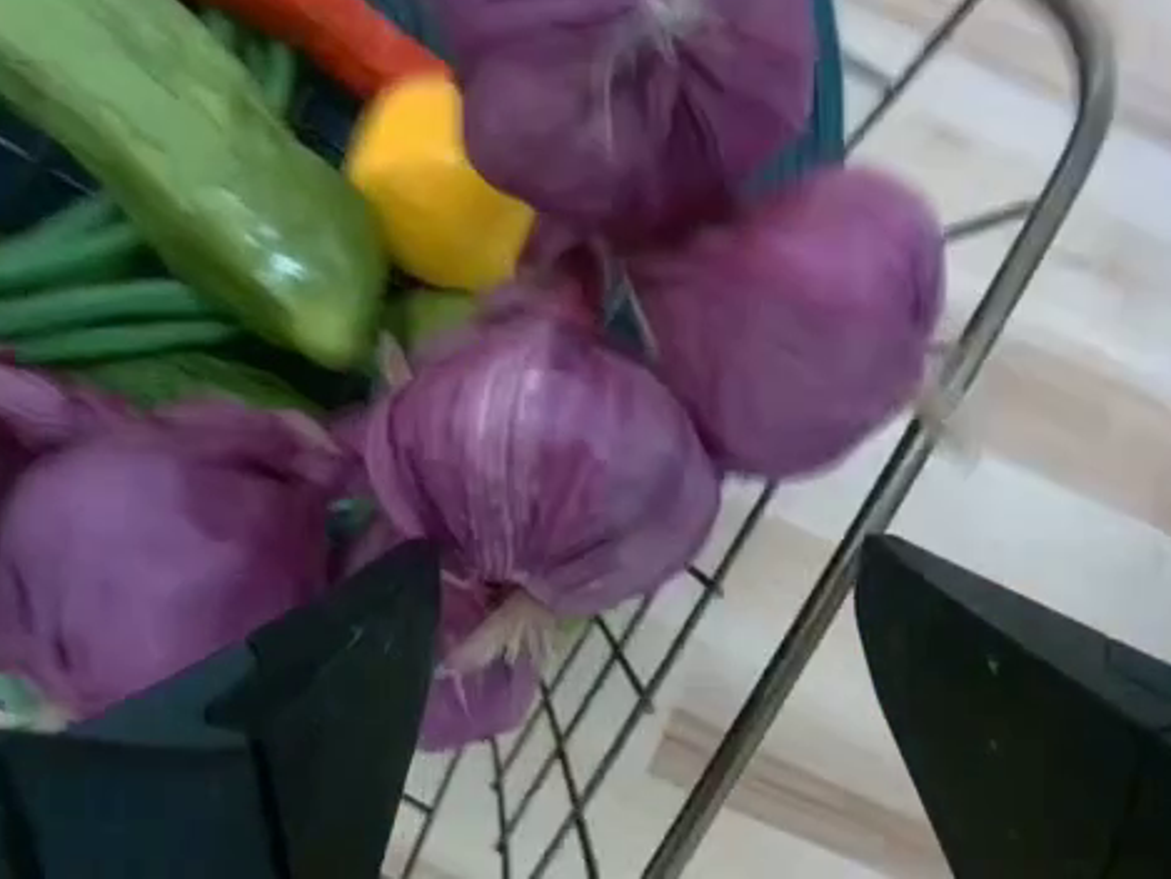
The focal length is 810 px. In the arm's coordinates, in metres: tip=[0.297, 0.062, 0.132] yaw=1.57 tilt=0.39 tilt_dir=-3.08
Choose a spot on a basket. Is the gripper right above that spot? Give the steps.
Basket: at (545, 767)
Going straight down, the gripper lands at: (645, 566)
Error right in the image ≈ -0.021 m
Error up in the image ≈ -0.081 m
Image right, in the arm's axes = (cos(yaw), sin(yaw)) = (cos(1.57), sin(1.57)) = (0.001, 1.000)
Image up, in the arm's axes = (-sin(yaw), cos(yaw)) = (-1.000, 0.001)
Move = error right × image right + error up × image up = -0.021 × (0.001, 1.000) + (-0.081) × (-1.000, 0.001) = (0.081, -0.021) m
Goal = tip + move = (0.297, 0.062) + (0.081, -0.021) = (0.378, 0.041) m
Distance to move = √(0.081² + (-0.021)²) = 0.084 m
Lined up (within 0.02 m)? 0.084 ≥ 0.02, so no
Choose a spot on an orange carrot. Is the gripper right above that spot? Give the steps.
Orange carrot: at (290, 18)
Going straight down, the gripper lands at: (645, 566)
Error right in the image ≈ -0.086 m
Error up in the image ≈ 0.128 m
Image right, in the arm's axes = (cos(yaw), sin(yaw)) = (cos(1.57), sin(1.57)) = (0.001, 1.000)
Image up, in the arm's axes = (-sin(yaw), cos(yaw)) = (-1.000, 0.001)
Move = error right × image right + error up × image up = -0.086 × (0.001, 1.000) + 0.128 × (-1.000, 0.001) = (-0.128, -0.086) m
Goal = tip + move = (0.297, 0.062) + (-0.128, -0.086) = (0.169, -0.024) m
Distance to move = √((-0.128)² + (-0.086)²) = 0.154 m
Lined up (within 0.02 m)? 0.154 ≥ 0.02, so no
